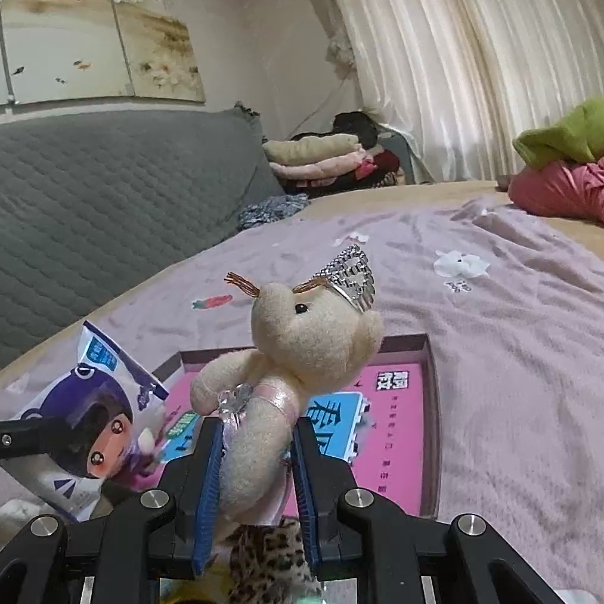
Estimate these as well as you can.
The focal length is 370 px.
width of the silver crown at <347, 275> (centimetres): 2.0
